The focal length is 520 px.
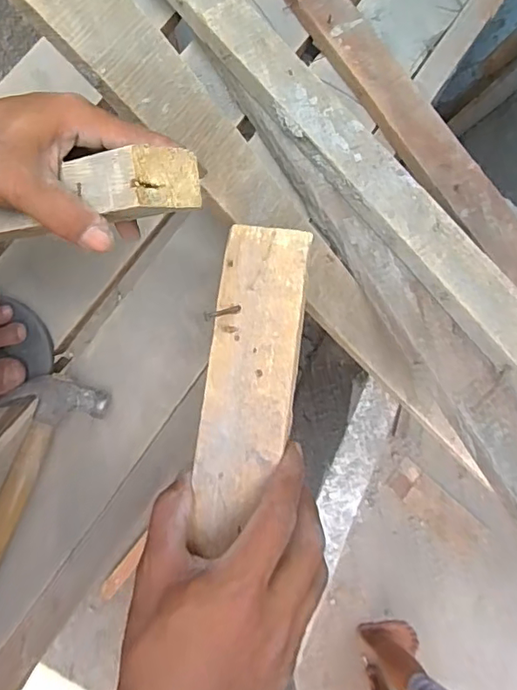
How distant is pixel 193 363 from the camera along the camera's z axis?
551mm

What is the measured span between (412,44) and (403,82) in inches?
3.42

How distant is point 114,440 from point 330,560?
41.39 inches

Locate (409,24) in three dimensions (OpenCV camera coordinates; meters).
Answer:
(0.188, -0.390, 0.559)

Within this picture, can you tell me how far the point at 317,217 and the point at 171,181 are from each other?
27.7cm

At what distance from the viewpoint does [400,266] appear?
521 millimetres

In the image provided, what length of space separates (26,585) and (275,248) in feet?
1.267

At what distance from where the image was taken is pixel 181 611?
13.42 inches

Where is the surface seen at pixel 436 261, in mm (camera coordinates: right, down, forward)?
(162, -87, 491)

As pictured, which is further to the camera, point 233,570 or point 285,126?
point 285,126

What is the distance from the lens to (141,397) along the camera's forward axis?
1.789 feet

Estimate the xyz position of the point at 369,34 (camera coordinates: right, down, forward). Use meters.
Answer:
(0.128, -0.349, 0.515)

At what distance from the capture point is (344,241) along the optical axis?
1.705ft

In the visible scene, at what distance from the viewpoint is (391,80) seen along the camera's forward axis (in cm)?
52.2

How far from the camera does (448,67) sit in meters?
0.558

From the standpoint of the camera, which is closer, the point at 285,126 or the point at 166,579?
the point at 166,579

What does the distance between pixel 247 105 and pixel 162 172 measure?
29.6 cm

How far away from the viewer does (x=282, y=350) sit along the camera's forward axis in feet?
1.200

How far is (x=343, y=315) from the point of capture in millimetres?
568

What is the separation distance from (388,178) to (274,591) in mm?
337
